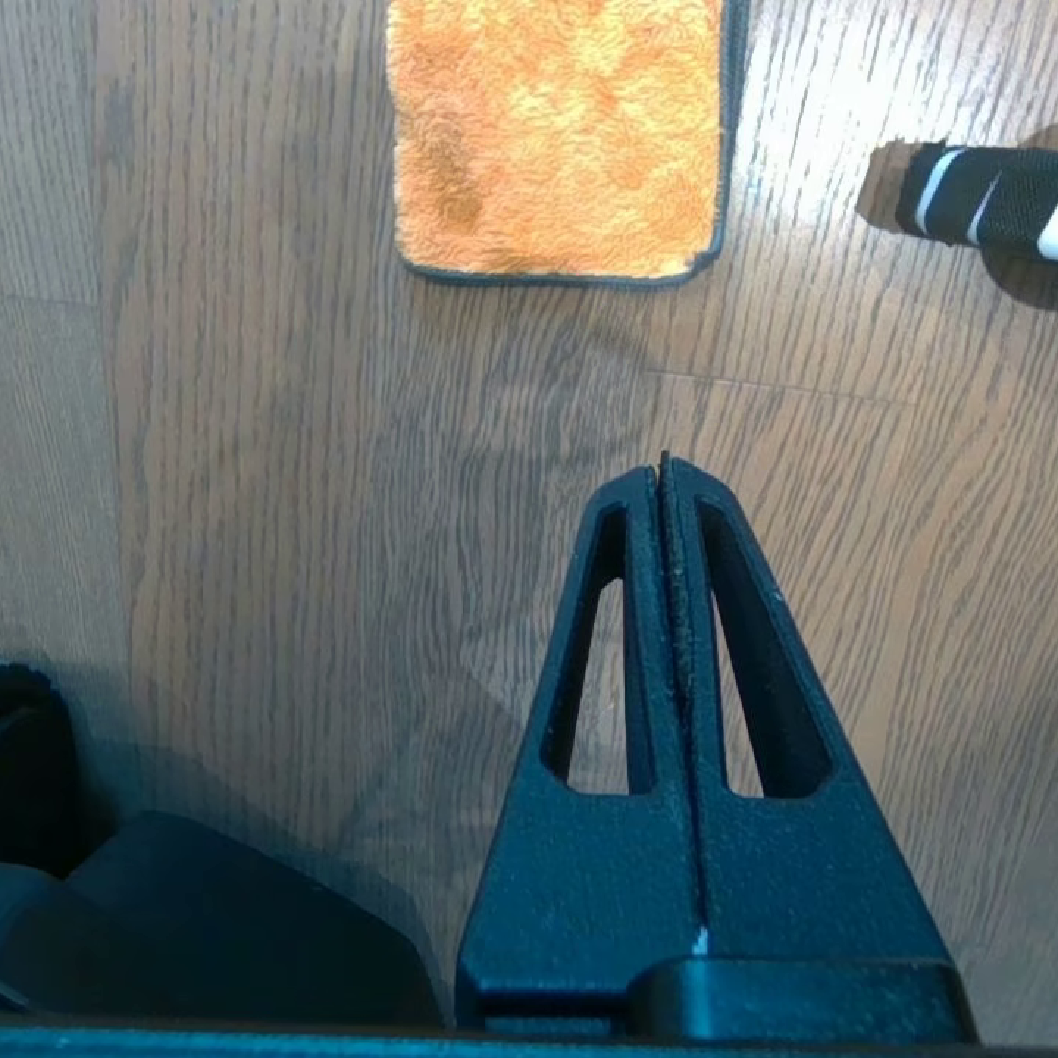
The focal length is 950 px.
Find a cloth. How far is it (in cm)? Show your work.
Position in the image: (560, 135)
Opposite edges: (396, 143), (733, 143)
Size in pixels = 733 − 396 = 337 px
Real size ≈ 14.1 cm
Distance = focal length × real size / size in pixels = 950 × 14.1 / 337 = 39.7 cm
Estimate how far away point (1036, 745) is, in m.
0.497
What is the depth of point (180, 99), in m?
0.400
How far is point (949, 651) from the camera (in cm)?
47.9
